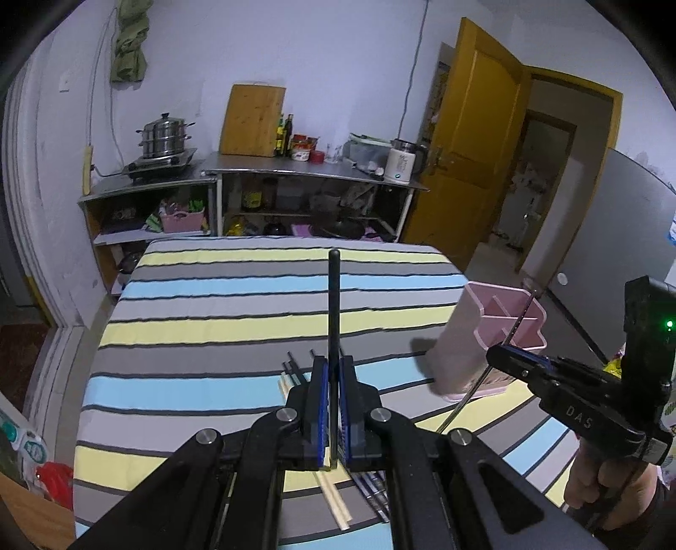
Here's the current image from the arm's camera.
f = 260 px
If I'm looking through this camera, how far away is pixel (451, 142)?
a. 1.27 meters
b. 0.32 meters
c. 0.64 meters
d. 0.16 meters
a.
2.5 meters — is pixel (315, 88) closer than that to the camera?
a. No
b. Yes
b.
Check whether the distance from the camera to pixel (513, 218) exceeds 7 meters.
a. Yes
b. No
b.
